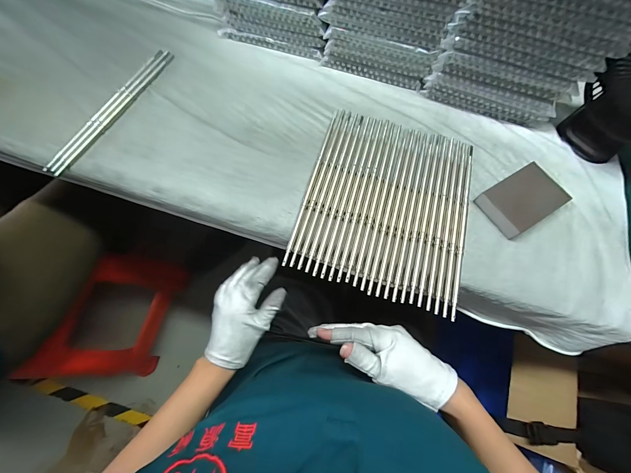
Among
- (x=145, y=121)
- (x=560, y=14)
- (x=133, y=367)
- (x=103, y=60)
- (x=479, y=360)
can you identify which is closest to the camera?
(x=560, y=14)

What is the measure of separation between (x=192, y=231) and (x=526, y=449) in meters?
0.970

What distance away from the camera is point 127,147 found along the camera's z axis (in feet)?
1.248

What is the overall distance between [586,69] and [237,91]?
47.4cm

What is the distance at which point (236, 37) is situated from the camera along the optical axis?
1.584 ft

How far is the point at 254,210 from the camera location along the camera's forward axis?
0.362m

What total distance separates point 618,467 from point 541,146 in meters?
0.509

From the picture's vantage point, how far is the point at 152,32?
47.4 centimetres

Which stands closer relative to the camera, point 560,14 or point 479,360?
point 560,14

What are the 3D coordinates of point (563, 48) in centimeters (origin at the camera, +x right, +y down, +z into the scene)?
(30.0, -22.8, 33.0)

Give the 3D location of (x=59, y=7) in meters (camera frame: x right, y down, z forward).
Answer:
(-0.441, -0.395, 0.470)

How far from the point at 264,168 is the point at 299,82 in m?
0.179

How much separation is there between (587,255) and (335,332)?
348 millimetres

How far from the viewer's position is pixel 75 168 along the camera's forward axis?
373mm

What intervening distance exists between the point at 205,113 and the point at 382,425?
1.478ft

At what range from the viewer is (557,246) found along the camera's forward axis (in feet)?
1.191

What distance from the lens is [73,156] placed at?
0.375 metres

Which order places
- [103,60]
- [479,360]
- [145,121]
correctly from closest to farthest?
[145,121]
[103,60]
[479,360]

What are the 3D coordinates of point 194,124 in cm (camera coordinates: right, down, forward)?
(-18.1, -16.8, 40.8)

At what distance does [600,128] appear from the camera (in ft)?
1.328

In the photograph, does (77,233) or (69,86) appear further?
(77,233)

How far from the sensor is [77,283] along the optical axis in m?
0.573

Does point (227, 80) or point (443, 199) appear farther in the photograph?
point (227, 80)
